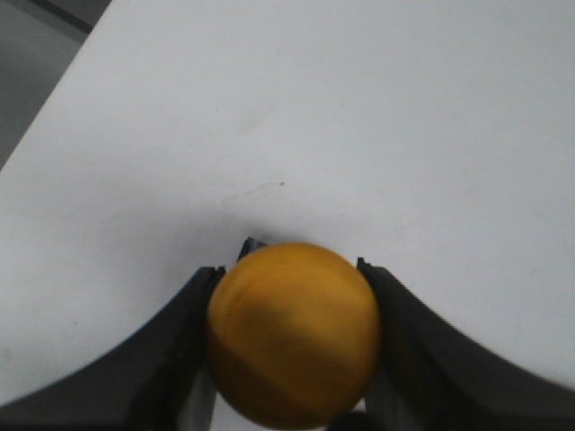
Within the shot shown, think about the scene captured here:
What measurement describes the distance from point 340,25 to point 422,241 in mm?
95

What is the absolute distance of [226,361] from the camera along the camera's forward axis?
9.5cm

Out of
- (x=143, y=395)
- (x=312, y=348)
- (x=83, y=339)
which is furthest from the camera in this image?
(x=83, y=339)

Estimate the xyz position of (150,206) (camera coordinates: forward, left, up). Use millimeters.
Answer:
(165, 52, -4)

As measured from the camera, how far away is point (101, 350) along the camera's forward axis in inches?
6.22

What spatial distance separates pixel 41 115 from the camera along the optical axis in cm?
16.3

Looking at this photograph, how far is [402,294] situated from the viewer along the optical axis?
10.3cm

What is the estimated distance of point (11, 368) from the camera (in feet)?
0.50

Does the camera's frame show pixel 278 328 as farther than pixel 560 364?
No

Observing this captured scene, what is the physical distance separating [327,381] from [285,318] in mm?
15

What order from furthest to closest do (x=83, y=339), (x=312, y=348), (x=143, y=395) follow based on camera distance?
(x=83, y=339)
(x=312, y=348)
(x=143, y=395)

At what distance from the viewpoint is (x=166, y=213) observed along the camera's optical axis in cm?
16.6

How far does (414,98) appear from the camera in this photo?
184 mm

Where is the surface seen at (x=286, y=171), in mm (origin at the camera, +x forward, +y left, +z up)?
(174, 1, 10)

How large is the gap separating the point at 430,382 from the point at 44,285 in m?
0.14

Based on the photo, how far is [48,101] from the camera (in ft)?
0.54

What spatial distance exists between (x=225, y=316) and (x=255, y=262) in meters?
0.01

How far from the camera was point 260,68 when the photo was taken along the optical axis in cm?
17.6

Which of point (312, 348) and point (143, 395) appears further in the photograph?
point (312, 348)

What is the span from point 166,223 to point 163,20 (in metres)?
0.08

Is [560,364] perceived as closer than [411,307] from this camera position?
No

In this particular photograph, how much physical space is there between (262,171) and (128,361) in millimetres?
106

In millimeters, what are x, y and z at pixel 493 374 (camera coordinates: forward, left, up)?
(70, -32, -28)
